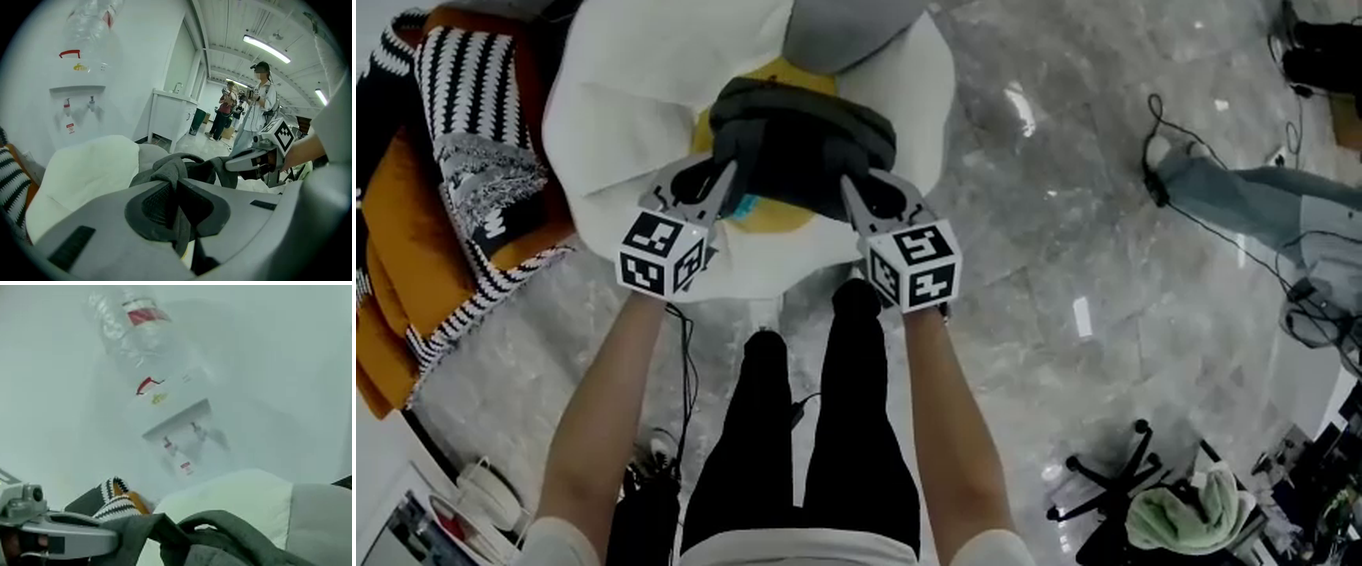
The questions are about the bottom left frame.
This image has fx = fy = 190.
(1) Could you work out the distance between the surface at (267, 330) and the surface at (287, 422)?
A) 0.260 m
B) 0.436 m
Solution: B)
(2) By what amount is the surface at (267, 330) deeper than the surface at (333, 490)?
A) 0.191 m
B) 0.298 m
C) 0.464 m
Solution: C)
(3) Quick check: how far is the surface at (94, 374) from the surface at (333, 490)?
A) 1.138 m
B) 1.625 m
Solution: A)
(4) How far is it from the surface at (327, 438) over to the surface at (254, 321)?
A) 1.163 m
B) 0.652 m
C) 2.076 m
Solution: B)
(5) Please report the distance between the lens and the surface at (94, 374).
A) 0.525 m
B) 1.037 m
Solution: B)
